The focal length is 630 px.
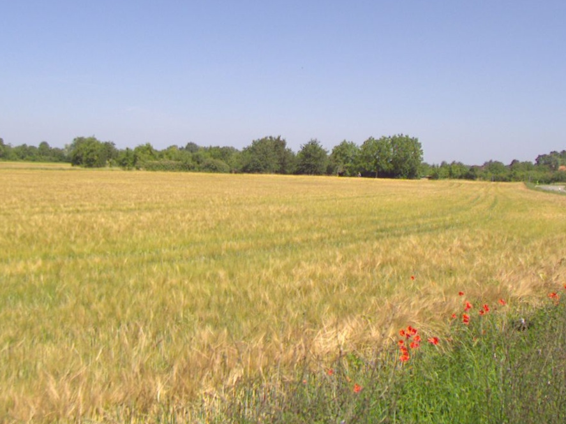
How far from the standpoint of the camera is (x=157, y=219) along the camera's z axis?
62.7 feet

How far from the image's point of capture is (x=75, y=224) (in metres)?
16.2

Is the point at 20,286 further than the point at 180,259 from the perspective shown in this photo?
No

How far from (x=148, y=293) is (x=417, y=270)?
4.86 m

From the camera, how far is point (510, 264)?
11.6 meters

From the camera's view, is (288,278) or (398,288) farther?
(288,278)

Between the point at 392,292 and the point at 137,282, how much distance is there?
3.64 metres

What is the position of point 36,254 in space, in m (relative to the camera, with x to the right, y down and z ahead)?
(-4.82, 0.79, 12.10)

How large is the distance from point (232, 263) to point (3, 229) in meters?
6.35

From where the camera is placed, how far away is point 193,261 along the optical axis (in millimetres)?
12703

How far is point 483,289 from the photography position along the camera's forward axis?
800 cm

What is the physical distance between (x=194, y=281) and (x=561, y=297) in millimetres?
5289

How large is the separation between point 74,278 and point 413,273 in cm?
552

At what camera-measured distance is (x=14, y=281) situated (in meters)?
9.28

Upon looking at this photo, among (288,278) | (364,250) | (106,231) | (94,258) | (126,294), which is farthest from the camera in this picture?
(106,231)

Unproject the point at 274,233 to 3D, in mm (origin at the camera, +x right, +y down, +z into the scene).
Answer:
(-249, 549, 17461)

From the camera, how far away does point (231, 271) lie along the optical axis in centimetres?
1016

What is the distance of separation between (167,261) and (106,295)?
4281 millimetres

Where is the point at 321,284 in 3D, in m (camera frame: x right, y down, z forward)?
(0.54, 1.00, 9.33)

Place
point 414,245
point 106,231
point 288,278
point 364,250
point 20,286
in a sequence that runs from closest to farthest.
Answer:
point 20,286 < point 288,278 < point 364,250 < point 414,245 < point 106,231

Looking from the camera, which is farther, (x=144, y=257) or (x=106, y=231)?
(x=106, y=231)

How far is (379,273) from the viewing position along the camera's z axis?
35.2 ft

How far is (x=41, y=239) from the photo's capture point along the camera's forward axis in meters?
13.6
